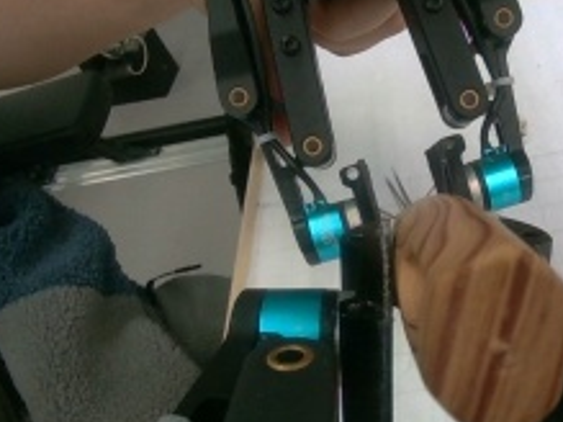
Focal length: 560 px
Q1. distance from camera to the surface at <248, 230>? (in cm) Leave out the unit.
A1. 35.8

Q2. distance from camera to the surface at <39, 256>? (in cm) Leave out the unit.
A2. 39.7

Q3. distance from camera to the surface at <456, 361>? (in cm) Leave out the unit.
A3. 7.0

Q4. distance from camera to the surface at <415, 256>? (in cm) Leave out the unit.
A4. 7.8

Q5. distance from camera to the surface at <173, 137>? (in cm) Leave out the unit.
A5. 160.9

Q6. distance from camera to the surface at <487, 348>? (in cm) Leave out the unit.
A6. 6.9

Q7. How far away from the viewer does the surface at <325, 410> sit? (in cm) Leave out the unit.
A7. 5.9

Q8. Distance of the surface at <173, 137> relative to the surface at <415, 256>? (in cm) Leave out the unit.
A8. 157.4

